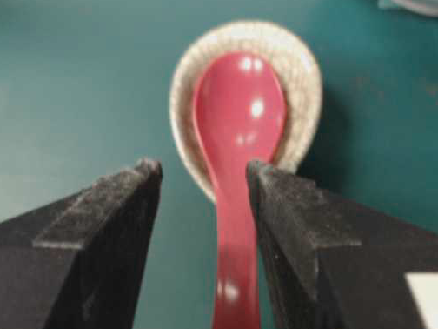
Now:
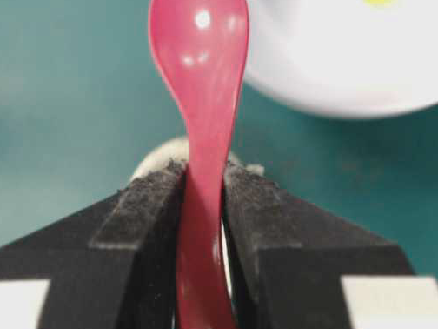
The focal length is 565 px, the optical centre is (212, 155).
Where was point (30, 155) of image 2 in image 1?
[79, 50]
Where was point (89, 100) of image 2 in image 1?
[152, 6]
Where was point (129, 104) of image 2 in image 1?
[194, 14]
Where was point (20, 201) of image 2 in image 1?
[58, 92]
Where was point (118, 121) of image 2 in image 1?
[179, 28]
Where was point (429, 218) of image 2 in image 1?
out of view
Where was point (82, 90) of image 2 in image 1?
out of view
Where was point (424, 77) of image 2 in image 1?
out of view
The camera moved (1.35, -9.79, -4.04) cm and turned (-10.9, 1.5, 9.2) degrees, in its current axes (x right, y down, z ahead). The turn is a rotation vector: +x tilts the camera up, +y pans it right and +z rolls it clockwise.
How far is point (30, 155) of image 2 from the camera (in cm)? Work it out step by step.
Match in image 1: (79, 50)
Lens distortion: small
Without the rotation = (79, 50) rotated by (10.9, -1.5, -9.2) degrees = (31, -42)
Shift in y = -42 - 155 = -197 px
Pixels from centre = -42 - 155 = -197 px
Depth = (focal length × move down - pixels from centre × move ahead) / shift = (565 × (-9.79) - (-197) × (-4.04)) / (-197) = (-5531.35 - 795.88) / (-197) = -6327.23 / (-197) = 32.1 cm
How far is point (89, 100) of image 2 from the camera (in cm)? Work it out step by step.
Match in image 1: (152, 6)
Lens distortion: small
Without the rotation = (152, 6) rotated by (10.9, -1.5, -9.2) degrees = (98, -103)
Shift in y = -103 - 100 = -203 px
Pixels from centre = -103 - 155 = -258 px
Depth = (focal length × move down - pixels from centre × move ahead) / shift = (565 × (-9.79) - (-258) × (-4.04)) / (-203) = (-5531.35 - 1042.32) / (-203) = -6573.67 / (-203) = 32.4 cm
